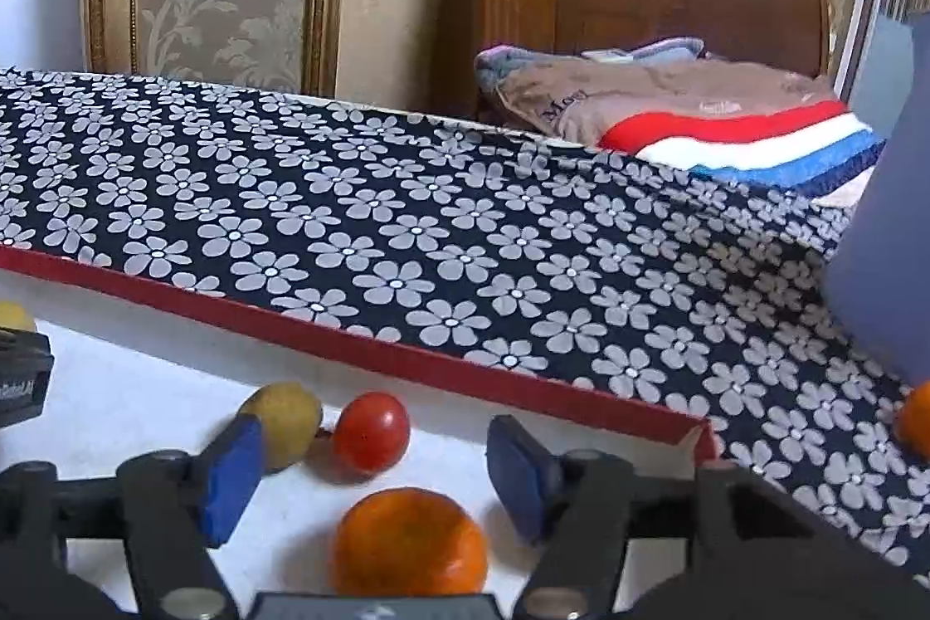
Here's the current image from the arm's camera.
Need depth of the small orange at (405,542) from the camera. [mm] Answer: ~152 millimeters
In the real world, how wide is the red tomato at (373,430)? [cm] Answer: ~2.4 centimeters
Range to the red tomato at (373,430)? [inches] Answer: ~7.5 inches
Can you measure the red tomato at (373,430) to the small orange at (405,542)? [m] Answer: ~0.045 meters
